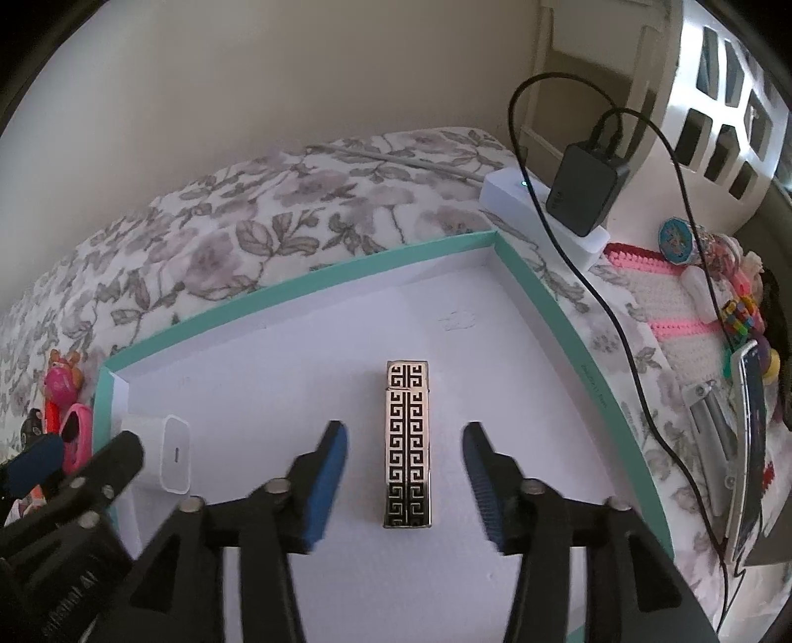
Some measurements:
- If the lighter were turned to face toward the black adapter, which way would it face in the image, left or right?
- right
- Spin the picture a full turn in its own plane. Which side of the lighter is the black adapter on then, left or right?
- right
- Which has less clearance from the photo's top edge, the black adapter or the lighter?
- the black adapter
